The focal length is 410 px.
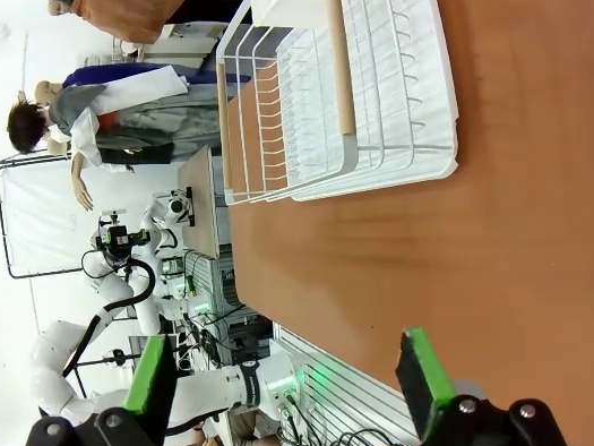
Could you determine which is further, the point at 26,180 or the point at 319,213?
the point at 26,180

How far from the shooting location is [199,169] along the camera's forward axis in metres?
2.272

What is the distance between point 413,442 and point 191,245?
2.232 meters

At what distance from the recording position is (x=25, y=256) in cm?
293.9

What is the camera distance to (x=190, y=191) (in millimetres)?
2571

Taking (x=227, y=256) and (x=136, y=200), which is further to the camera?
(x=136, y=200)

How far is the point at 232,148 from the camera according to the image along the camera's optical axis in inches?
46.91

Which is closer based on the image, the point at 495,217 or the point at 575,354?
the point at 575,354

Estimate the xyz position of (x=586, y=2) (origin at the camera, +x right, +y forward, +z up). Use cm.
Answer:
(24.2, 24.5, 18.8)

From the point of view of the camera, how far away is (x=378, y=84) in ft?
1.726

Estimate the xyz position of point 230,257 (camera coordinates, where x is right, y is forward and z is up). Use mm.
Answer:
(-358, 2175, -184)

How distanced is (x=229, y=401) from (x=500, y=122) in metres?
0.960

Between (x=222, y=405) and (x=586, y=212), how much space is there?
98.5cm

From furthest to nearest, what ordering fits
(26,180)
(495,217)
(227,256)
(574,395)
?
(26,180)
(227,256)
(495,217)
(574,395)

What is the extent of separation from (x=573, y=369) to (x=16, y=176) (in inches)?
146.86

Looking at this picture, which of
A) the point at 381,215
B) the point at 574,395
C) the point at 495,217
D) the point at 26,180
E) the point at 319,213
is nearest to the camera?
the point at 574,395

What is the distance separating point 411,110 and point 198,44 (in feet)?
11.600

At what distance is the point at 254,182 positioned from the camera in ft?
3.360

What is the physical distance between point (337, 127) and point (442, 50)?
0.251 meters

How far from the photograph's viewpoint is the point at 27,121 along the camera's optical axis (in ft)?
4.807

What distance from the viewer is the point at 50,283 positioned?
9.955 ft

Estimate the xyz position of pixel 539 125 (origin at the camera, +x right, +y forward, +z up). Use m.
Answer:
(0.217, 0.318, 0.090)

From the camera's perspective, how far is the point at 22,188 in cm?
291.5
